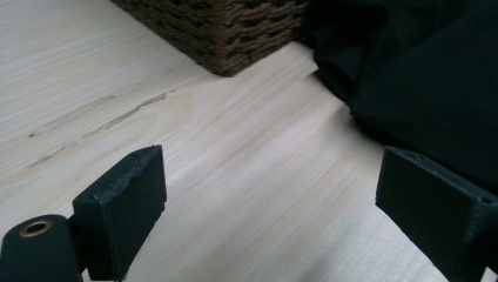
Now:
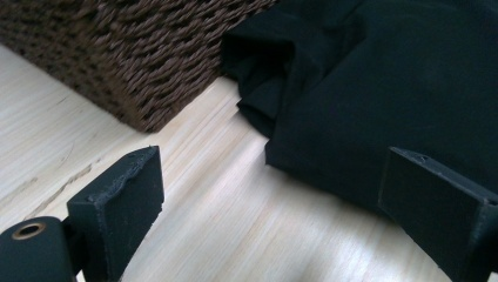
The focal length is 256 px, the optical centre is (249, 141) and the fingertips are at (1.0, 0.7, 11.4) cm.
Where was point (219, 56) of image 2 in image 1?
[301, 18]
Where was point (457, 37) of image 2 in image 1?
out of view
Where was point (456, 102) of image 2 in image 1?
out of view
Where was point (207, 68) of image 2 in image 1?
[288, 27]
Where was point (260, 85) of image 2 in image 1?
[341, 48]
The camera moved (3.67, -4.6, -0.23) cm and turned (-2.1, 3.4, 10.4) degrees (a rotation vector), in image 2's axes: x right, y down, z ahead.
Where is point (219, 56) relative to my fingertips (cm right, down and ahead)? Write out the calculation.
In image 1: (301, 18)
Lens distortion: small
With the camera's turn undone = (301, 18) rotated by (2.1, -3.4, -10.4) degrees = (262, 1)
Shift in y = 1 - 56 = -55 px
Pixels from centre = 1 - 141 = -140 px
Depth = (focal length * move down - pixels from centre * move ahead) / shift = (256 * (-4.6) - (-140) * (-0.23)) / (-55) = (-1177.6 - 32.2) / (-55) = -1209.8 / (-55) = 22.0 cm
Right of the camera = (x - centre x) * depth / focal length = (219 - 249) * 22.0 / 256 = -2.6 cm
Down from the camera = (y - centre y) * depth / focal length = (56 - 141) * 22.0 / 256 = -7.3 cm
From the fingertips = (right, down, depth) - fingertips = (-2.6, -7.3, 22.0) - (1.0, 0.7, 11.4) = (-3.6, -8.0, 10.6) cm
Is that point where the fingertips would close? no
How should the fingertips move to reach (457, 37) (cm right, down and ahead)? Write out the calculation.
In image 1: out of view, so can't triangulate
Depth by eye: about 19.8 cm
Right of the camera: about 16.3 cm
Down from the camera: about -8.2 cm
From the fingertips = (right, down, depth) - fingertips = (16.3, -8.2, 19.8) - (1.0, 0.7, 11.4) = (15.3, -8.9, 8.4) cm
Is that point where the fingertips would close? no
